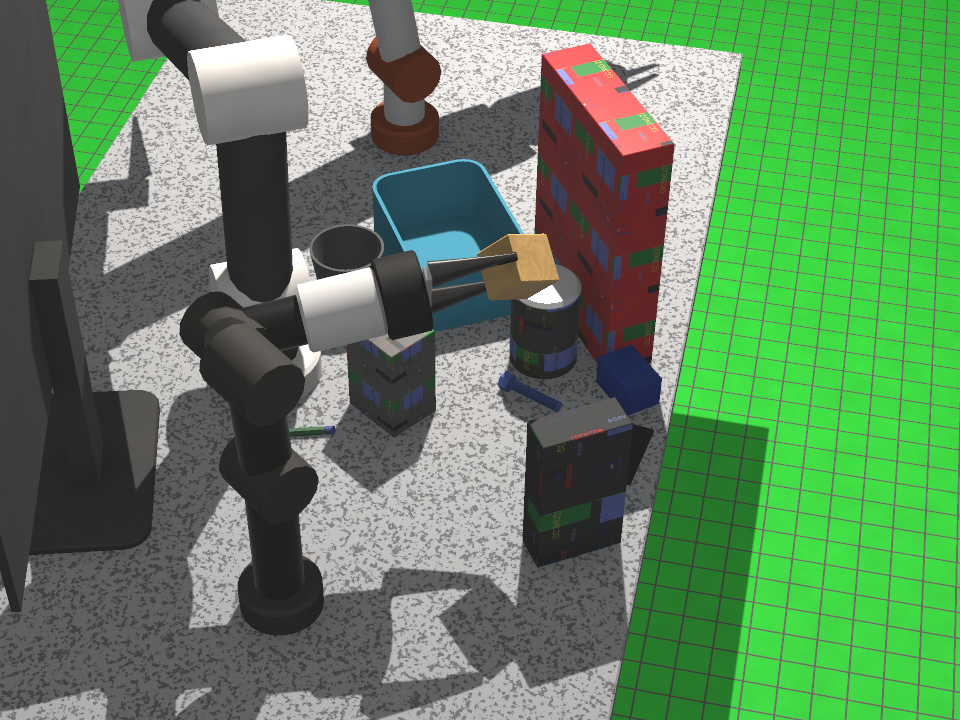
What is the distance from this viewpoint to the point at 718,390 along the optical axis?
2843 millimetres

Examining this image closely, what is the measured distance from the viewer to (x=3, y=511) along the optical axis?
1.40 meters

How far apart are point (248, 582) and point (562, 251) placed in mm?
533

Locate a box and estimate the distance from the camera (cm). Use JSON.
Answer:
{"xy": [575, 481], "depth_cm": 161.1}

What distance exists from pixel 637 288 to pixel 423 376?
0.796ft

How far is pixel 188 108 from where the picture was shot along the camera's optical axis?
2241mm

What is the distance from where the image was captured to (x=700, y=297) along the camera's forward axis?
3.02 metres

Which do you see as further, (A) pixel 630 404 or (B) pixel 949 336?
(B) pixel 949 336

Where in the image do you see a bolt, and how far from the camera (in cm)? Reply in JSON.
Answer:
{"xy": [527, 391], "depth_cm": 184.0}

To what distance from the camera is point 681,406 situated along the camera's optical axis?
2814 mm

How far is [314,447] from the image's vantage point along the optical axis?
179.3cm

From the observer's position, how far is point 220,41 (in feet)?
5.31

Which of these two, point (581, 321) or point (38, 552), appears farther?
point (581, 321)

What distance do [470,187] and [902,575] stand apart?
0.97 metres

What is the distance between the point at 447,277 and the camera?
1.54 meters

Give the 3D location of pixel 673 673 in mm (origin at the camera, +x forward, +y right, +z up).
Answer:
(2420, 271, -440)

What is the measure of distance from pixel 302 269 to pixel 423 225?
0.32m

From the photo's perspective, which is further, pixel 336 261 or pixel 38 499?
pixel 336 261

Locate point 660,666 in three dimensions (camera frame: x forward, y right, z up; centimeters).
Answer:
(242.9, 25.4, -43.1)
